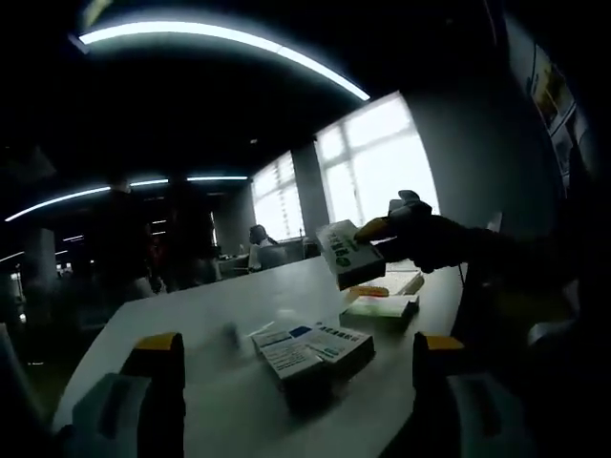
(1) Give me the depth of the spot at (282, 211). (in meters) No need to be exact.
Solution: Around 4.46 m.
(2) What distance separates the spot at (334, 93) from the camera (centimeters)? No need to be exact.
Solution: Roughly 255 cm from the viewpoint.
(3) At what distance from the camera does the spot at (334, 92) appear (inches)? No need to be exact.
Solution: The spot at (334, 92) sits about 99 in away.
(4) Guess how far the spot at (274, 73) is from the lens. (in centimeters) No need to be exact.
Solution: Looks like 194 cm.
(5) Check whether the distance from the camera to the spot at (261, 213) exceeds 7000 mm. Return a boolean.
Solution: false
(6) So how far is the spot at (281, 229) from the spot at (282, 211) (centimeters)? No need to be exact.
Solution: Close to 42 cm.
